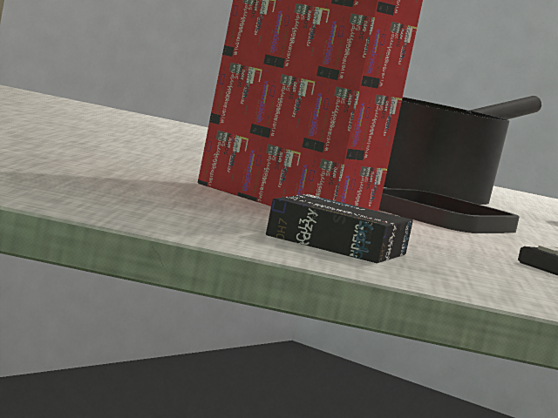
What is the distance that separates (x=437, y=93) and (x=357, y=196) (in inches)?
147.17

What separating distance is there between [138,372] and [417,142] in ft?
9.441

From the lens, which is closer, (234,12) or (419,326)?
(419,326)

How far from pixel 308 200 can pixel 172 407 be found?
3.014m

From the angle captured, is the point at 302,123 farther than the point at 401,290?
Yes

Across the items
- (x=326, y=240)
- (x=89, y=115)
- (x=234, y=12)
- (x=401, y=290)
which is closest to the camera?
(x=401, y=290)

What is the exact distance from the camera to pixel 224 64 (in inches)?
47.24

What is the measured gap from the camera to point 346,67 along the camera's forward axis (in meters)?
1.114

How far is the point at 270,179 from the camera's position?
1161mm

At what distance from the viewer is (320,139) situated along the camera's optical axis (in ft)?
3.702

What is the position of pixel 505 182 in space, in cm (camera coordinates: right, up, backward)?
(75.1, 8.8, -468.0)

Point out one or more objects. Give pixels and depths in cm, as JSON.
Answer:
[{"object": "tray", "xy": [445, 217], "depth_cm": 125.4}]

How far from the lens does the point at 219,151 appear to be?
120.0 centimetres

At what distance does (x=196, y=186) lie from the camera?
3.914 feet

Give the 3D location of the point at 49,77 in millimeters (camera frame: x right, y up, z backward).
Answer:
(-619, 356, -3802)

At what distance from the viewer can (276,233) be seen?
38.97 inches

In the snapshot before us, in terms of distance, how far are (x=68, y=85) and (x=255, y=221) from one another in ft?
9.496

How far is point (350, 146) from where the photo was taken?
3.652ft
